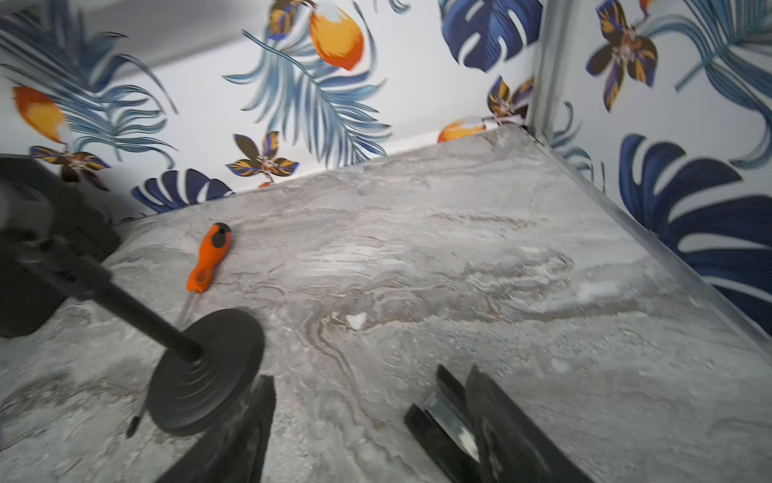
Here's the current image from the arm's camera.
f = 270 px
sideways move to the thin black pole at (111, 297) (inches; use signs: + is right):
-8
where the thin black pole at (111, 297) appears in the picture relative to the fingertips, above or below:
above
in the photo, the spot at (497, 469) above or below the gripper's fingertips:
below
